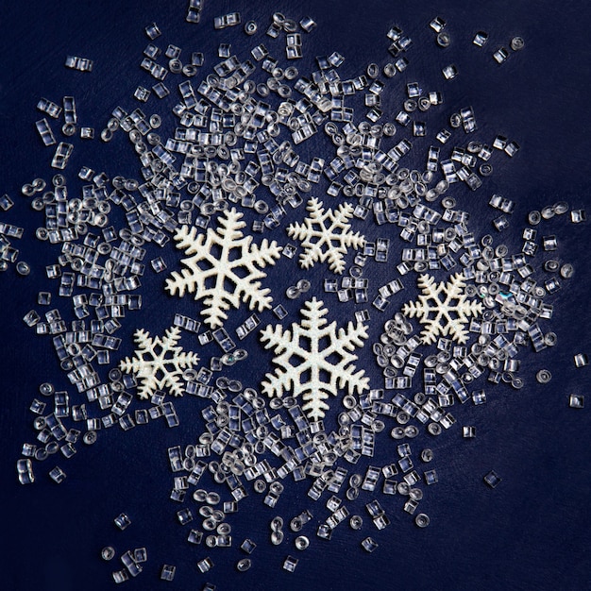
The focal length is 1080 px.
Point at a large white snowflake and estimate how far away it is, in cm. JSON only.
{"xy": [314, 359], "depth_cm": 20.5}
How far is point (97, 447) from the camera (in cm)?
20.4
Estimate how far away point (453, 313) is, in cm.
20.9
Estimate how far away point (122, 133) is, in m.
0.205
